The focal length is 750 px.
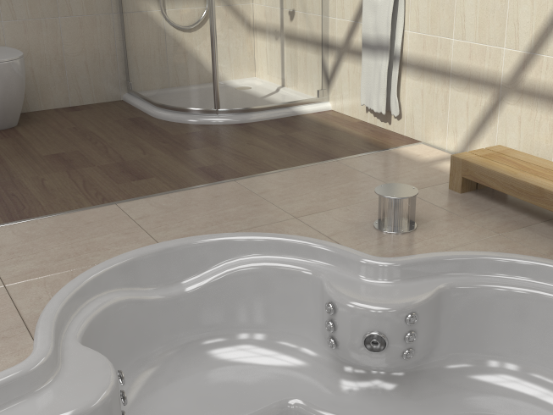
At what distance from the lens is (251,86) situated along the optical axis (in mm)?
3952

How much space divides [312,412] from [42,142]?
2095mm

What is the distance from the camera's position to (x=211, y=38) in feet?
12.6

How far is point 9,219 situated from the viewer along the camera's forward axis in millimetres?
2733

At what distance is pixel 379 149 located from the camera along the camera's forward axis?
136 inches

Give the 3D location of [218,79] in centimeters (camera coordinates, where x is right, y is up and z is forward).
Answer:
(-30, 66, 391)

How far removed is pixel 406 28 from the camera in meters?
3.51

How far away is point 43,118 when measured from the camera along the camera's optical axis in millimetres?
4146

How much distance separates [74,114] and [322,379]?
2452mm

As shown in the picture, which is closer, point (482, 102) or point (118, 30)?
point (482, 102)

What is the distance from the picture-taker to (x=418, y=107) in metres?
3.54

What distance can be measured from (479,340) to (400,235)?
433 millimetres

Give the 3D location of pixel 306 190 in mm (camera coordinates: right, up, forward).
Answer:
(121, 68, 2962)

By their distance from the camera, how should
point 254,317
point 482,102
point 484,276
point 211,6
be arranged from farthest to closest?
point 211,6, point 482,102, point 254,317, point 484,276

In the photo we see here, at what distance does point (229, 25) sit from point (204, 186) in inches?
45.2

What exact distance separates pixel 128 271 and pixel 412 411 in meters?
0.98

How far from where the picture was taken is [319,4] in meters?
4.00

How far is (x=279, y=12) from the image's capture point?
389 centimetres

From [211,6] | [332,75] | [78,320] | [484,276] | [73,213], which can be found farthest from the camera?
[332,75]

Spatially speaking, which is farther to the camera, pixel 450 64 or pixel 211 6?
pixel 211 6

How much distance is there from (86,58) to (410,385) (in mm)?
2895

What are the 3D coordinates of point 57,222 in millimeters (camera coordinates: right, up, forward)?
(-780, -53, 2700)

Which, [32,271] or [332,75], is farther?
[332,75]
